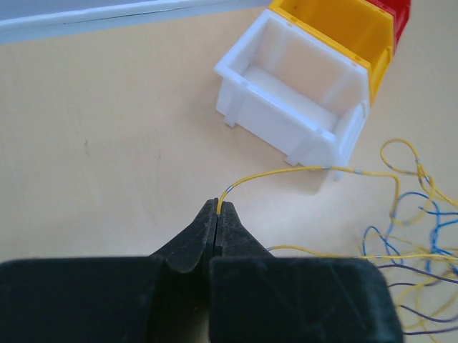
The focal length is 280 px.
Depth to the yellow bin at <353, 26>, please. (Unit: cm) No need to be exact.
Approximately 40 cm.

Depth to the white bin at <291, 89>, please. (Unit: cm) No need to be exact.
Approximately 39 cm.

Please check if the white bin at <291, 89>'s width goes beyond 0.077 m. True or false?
True.

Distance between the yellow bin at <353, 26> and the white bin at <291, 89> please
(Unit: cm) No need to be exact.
Approximately 13 cm.

